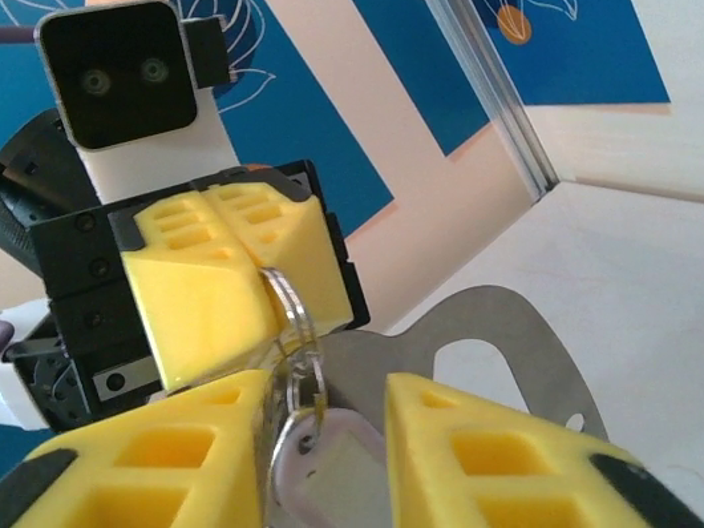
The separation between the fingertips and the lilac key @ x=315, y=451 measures 11 mm.
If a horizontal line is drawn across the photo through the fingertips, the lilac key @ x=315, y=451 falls below it.
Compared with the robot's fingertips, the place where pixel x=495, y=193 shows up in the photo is higher.
